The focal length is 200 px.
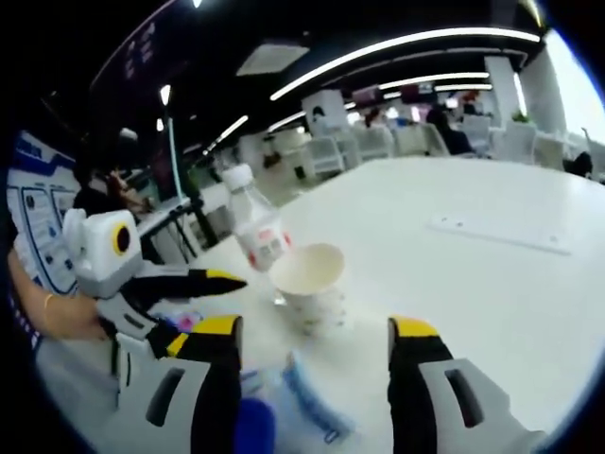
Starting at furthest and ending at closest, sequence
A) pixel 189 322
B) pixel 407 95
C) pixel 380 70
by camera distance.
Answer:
pixel 380 70
pixel 407 95
pixel 189 322

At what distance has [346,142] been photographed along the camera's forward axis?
265.8 centimetres

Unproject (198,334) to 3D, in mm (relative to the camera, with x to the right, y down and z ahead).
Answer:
(-52, 48, 73)

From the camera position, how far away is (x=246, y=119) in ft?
15.034

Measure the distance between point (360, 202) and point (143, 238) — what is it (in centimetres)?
57.6

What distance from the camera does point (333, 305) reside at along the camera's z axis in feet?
0.523

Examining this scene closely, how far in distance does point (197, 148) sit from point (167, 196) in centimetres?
489.6

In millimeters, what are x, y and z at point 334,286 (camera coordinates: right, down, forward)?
(17, 42, 149)

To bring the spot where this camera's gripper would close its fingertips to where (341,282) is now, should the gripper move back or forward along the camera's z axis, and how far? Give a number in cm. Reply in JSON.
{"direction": "forward", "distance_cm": 2.7}

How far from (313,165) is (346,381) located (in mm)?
2989

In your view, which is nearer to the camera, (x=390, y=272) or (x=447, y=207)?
(x=390, y=272)

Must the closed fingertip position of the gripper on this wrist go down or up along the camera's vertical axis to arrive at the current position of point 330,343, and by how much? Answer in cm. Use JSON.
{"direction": "down", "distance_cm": 5.9}

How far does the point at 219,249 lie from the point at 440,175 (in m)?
0.673

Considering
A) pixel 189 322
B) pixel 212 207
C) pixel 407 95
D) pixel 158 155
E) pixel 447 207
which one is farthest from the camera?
pixel 407 95

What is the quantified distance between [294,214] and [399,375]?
1.662ft

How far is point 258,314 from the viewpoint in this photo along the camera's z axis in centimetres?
24.4

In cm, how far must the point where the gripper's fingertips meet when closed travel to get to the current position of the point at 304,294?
2.6

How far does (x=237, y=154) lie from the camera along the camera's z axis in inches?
187.86

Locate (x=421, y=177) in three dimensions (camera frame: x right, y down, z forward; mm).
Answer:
(335, -164, 539)

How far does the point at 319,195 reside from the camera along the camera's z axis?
2.093 ft

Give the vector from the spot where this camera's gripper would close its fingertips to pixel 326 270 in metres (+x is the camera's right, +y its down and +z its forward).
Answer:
(0.001, -0.022, 0.041)

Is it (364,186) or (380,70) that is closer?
(364,186)

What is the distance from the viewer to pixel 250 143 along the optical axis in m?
4.818

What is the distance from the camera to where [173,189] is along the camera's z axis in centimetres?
47.2

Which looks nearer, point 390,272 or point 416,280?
point 416,280

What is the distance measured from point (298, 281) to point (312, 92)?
18.340 feet

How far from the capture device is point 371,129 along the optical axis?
235.4 centimetres
